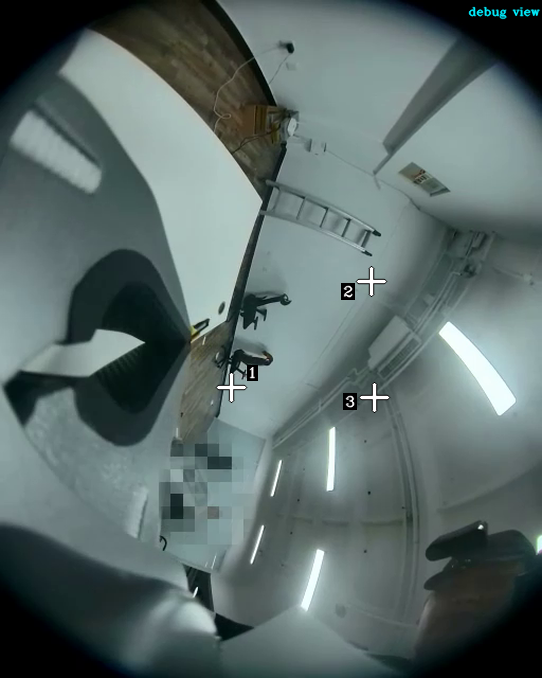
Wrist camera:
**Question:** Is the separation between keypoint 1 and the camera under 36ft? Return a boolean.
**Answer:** True

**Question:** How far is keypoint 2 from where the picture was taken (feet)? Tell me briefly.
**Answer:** About 7.7ft from the camera.

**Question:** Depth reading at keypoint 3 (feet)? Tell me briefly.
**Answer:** Looks like 9.2ft.

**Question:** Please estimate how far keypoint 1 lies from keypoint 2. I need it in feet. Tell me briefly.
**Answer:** approx 14.3ft

